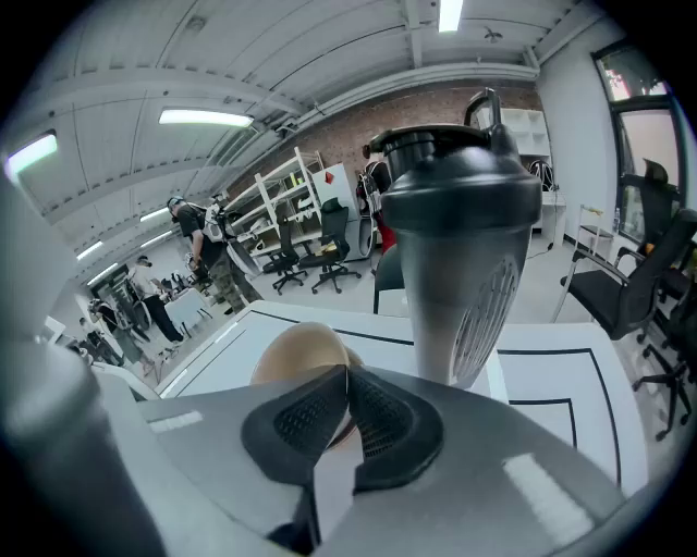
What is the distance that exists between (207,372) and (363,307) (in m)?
1.46

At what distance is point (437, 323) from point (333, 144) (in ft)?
10.57

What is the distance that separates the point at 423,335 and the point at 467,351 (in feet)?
0.11

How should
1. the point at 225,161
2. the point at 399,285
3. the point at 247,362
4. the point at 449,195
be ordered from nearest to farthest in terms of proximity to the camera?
the point at 449,195, the point at 247,362, the point at 399,285, the point at 225,161

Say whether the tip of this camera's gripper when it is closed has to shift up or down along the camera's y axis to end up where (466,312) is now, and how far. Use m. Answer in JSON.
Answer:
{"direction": "up", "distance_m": 0.036}

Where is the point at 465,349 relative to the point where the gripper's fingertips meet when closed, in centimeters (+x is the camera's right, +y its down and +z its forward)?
(8.8, -0.6, -1.1)

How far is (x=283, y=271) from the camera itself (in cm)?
270.0

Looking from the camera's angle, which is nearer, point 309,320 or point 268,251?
point 309,320

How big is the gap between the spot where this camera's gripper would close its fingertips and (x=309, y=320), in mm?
236

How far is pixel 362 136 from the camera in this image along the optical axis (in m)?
2.09

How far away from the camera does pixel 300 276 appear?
113.46 inches

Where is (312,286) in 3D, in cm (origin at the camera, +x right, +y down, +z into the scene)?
(-54.8, 6.1, 240.4)

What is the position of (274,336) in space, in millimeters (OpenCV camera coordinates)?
(-151, 111, 312)

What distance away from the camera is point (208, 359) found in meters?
0.30

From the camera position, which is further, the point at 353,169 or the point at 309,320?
the point at 353,169

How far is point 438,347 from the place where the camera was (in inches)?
4.10

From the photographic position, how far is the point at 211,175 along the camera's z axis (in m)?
2.79

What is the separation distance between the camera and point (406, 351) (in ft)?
0.67

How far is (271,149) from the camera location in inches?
98.56

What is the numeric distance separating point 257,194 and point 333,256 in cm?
255.9

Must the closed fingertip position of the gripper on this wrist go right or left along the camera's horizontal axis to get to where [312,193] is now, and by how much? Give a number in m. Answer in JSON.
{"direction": "left", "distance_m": 0.548}

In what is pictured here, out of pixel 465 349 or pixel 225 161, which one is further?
pixel 225 161

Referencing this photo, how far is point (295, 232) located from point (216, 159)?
85.82 inches

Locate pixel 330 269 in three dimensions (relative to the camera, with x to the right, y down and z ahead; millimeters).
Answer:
(-245, -176, 2164)

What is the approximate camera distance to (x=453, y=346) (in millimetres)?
96

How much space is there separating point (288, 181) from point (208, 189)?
9.449 ft

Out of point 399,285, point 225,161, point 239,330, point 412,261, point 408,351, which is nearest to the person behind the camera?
point 412,261
